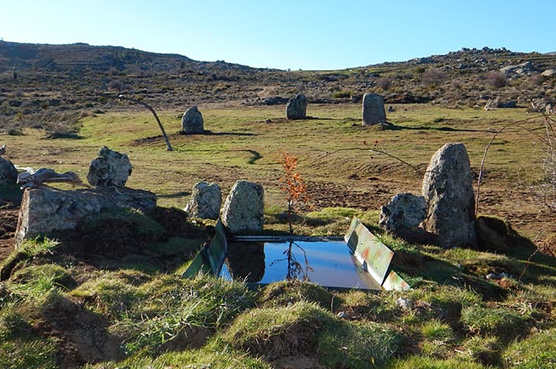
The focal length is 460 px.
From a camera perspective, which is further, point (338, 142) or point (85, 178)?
point (338, 142)

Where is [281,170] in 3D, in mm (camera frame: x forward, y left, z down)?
(17832, -119, -522)

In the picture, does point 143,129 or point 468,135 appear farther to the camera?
point 143,129

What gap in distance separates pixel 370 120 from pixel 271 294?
2009cm

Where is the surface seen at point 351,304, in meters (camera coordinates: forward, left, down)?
(6.11, -0.95, 1.55)

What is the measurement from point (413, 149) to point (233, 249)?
1222 centimetres

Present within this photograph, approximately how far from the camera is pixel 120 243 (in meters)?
7.95

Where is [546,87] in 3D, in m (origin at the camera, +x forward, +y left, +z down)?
(39.07, -21.67, -7.88)

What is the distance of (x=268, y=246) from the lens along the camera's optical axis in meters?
9.23

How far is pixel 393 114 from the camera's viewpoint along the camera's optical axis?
96.4 feet

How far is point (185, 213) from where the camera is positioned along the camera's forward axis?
398 inches

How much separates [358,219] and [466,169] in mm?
2307

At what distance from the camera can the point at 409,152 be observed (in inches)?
735

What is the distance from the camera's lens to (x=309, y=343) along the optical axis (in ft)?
16.1

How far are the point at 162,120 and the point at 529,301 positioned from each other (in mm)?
29429

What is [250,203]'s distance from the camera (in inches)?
383

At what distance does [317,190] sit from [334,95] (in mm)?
29869

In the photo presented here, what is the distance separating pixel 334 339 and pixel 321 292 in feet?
4.88

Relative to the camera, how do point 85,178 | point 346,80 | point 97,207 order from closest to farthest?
point 97,207, point 85,178, point 346,80

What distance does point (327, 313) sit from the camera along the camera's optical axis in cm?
536

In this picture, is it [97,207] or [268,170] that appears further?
[268,170]

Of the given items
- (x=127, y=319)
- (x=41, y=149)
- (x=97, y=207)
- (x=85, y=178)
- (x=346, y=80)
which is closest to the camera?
(x=127, y=319)

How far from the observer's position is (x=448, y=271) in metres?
7.77
